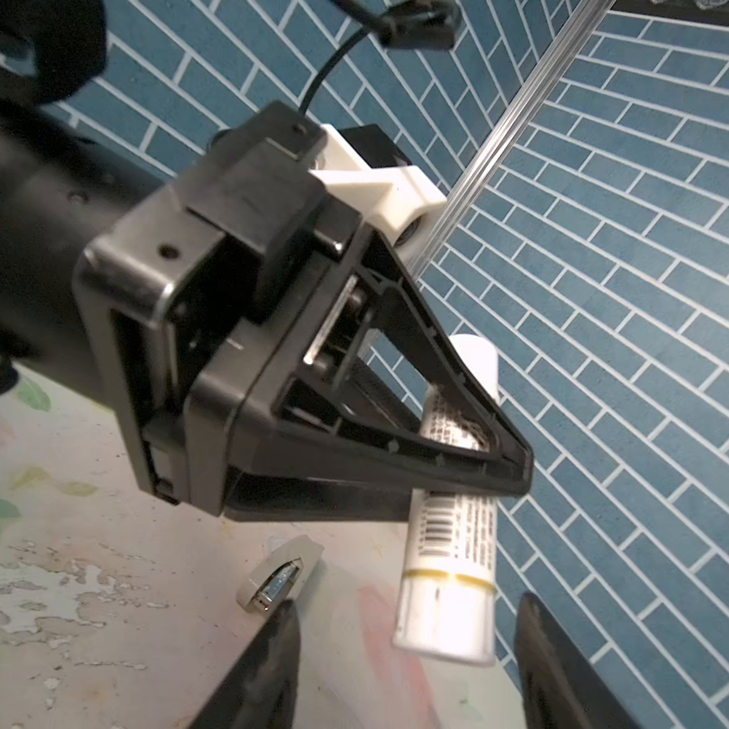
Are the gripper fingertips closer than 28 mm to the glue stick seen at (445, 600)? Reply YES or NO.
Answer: YES.
